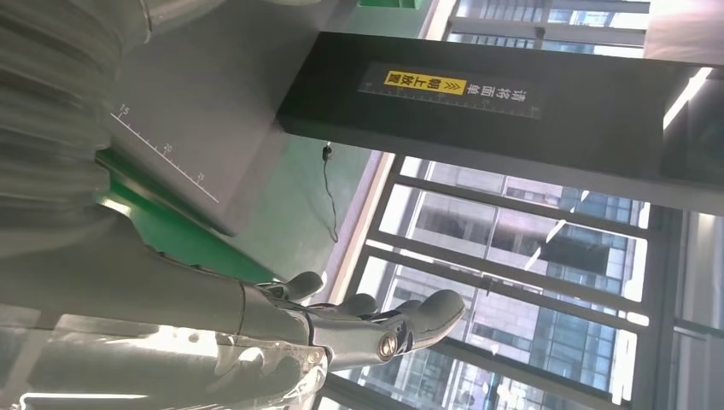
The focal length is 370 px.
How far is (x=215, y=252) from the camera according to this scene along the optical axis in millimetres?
439
